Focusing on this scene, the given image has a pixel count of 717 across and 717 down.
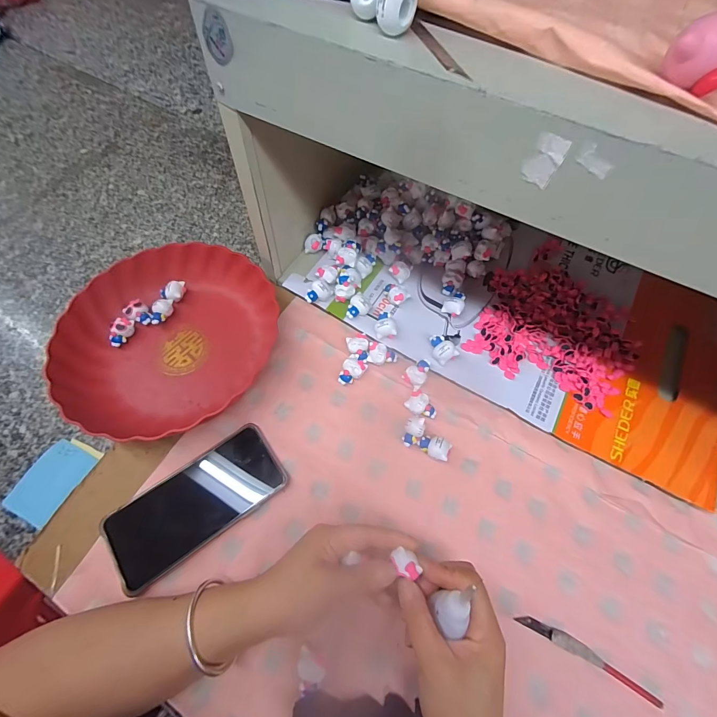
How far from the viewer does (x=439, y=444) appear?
1.187 feet

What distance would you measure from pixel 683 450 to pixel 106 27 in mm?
1211

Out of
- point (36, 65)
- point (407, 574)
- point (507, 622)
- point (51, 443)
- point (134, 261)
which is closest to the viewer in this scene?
point (407, 574)

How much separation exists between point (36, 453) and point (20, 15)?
96.6 centimetres

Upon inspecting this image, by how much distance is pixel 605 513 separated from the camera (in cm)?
36.1

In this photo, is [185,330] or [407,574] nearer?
[407,574]

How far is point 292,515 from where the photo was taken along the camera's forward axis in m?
0.343

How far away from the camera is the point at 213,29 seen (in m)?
0.220

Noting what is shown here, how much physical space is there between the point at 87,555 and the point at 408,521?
0.302 metres

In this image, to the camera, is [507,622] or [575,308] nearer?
[507,622]

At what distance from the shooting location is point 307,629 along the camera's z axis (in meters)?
0.300

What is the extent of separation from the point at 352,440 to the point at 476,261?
11.02 inches

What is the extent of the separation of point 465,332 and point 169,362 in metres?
0.357

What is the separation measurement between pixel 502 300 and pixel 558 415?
15.4cm

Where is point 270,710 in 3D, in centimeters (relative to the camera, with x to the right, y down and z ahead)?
(-7.1, 28.3, 27.9)

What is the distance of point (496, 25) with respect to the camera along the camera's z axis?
0.195m

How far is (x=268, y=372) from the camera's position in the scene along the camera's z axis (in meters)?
0.401

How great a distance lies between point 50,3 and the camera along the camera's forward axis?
0.736 m

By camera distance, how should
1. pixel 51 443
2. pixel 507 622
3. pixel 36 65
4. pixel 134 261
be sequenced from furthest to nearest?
1. pixel 36 65
2. pixel 134 261
3. pixel 51 443
4. pixel 507 622

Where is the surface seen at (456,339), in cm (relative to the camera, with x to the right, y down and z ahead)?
(11.9, -2.3, 42.6)

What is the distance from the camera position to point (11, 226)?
0.492 metres

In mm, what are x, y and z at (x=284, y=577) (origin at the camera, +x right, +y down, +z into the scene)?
(-57, 168, 267)

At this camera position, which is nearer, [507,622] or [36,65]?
[507,622]
